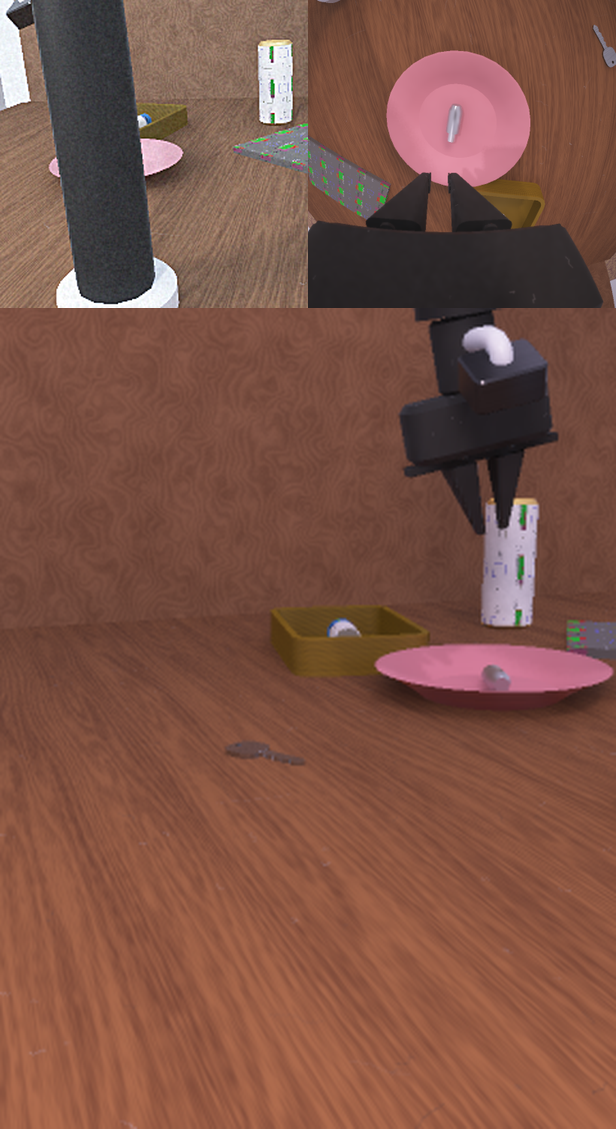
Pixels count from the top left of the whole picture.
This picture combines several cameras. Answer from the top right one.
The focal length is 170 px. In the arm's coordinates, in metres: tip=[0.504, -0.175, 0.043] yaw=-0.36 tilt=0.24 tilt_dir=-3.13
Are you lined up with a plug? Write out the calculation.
Plug: at (453, 121)
Where the gripper would land: (460, 121)
Gap right in the image ≈ -0.007 m
Gap up in the image ≈ 0.002 m
Image right, in the arm's axes = (cos(yaw), sin(yaw)) = (cos(-0.36), sin(-0.36)) = (0.936, -0.352)
Image up, in the arm's axes = (-sin(yaw), cos(yaw)) = (0.352, 0.936)
Move = gap right × image right + gap up × image up = -0.007 × (0.936, -0.352) + 0.002 × (0.352, 0.936) = (-0.006, 0.004) m
Target = tip + move = (0.504, -0.175) + (-0.006, 0.004) = (0.498, -0.171) m
Distance to move = √((-0.006)² + 0.004²) = 0.007 m
Lined up (within 0.02 m)? 0.007 < 0.02, so yes
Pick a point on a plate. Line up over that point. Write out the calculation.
Plate: at (481, 123)
Where the gripper would land: (460, 121)
Gap right in the image ≈ 0.025 m
Gap up in the image ≈ -0.002 m
Image right, in the arm's axes = (cos(yaw), sin(yaw)) = (cos(-0.36), sin(-0.36)) = (0.936, -0.352)
Image up, in the arm's axes = (-sin(yaw), cos(yaw)) = (0.352, 0.936)
Move = gap right × image right + gap up × image up = 0.025 × (0.936, -0.352) + (-0.002) × (0.352, 0.936) = (0.023, -0.011) m
Target = tip + move = (0.504, -0.175) + (0.023, -0.011) = (0.527, -0.186) m
Distance to move = √(0.023² + (-0.011)²) = 0.025 m
Lined up before moving (within 0.02 m)? 0.025 ≥ 0.02, so no
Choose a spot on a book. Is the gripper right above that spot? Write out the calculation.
Book: at (344, 180)
Where the gripper would land: (460, 121)
Gap right in the image ≈ -0.229 m
Gap up in the image ≈ -0.139 m
Image right, in the arm's axes = (cos(yaw), sin(yaw)) = (cos(-0.36), sin(-0.36)) = (0.936, -0.352)
Image up, in the arm's axes = (-sin(yaw), cos(yaw)) = (0.352, 0.936)
Move = gap right × image right + gap up × image up = -0.229 × (0.936, -0.352) + (-0.139) × (0.352, 0.936) = (-0.263, -0.049) m
Target = tip + move = (0.504, -0.175) + (-0.263, -0.049) = (0.241, -0.224) m
Distance to move = √((-0.263)² + (-0.049)²) = 0.268 m
Lined up (within 0.02 m)? 0.268 ≥ 0.02, so no
